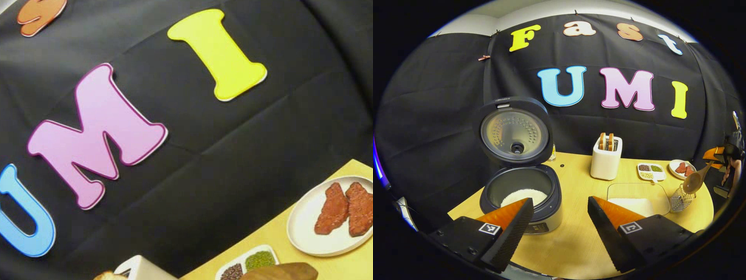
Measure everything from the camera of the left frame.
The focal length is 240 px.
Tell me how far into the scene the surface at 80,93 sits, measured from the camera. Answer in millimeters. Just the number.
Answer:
596
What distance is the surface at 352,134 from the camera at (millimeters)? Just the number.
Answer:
623
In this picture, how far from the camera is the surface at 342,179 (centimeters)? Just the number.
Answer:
40.6
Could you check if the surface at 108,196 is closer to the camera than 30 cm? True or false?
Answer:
False
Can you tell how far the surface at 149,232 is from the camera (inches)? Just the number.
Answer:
24.3
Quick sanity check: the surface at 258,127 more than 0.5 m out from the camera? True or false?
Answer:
True
